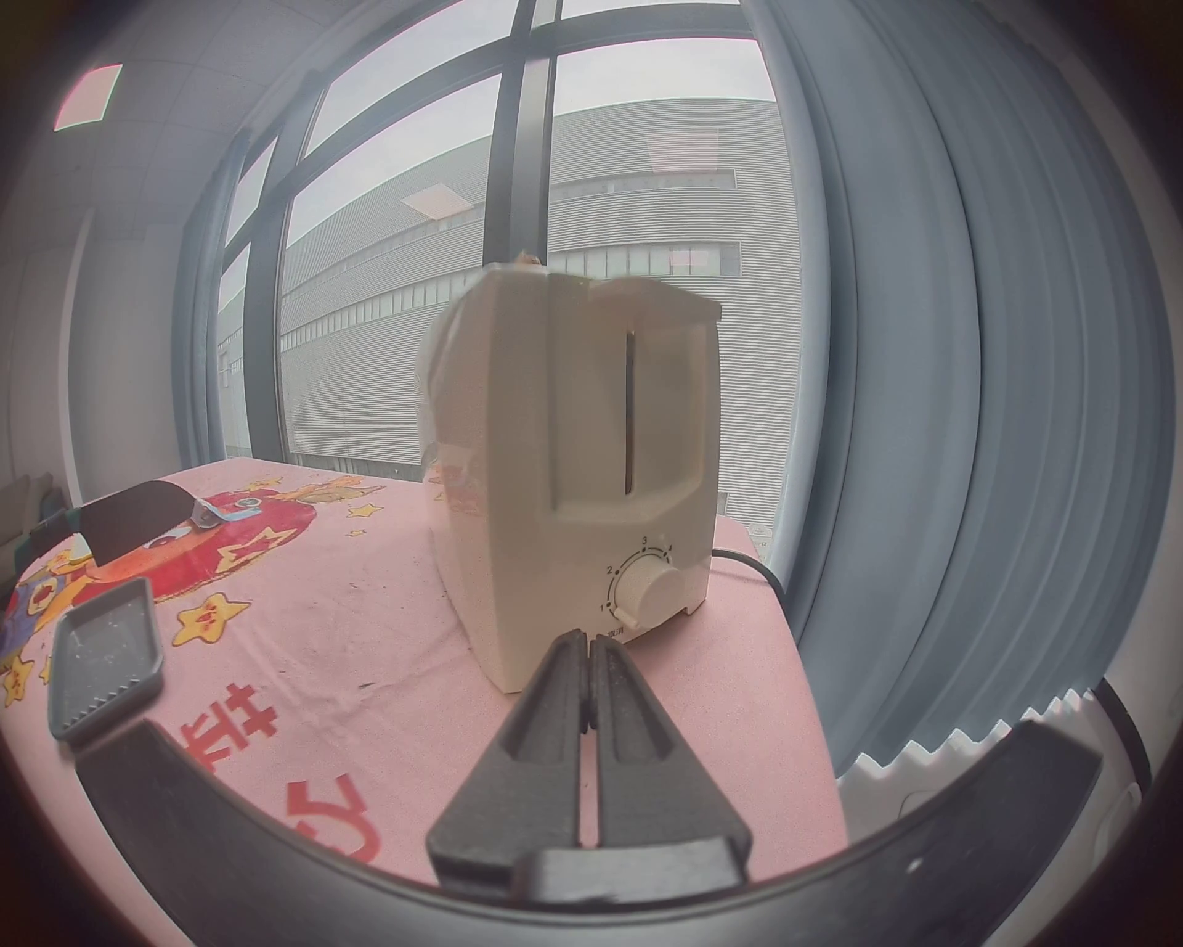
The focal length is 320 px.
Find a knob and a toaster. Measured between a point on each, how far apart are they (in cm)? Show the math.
Knob: pixel (650, 593), depth ≈ 12.4 cm
Toaster: pixel (569, 396), depth ≈ 10.0 cm
Difference across the image ≈ 8.0 cm
Depth difference = 12.4 - 10.0 = 2.4 cm
Distance = √(difference across the image² + depth difference²) = √(8.0² + 2.4²) = 8.4 cm
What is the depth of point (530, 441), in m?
0.094
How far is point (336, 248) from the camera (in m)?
0.846
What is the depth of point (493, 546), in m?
0.098
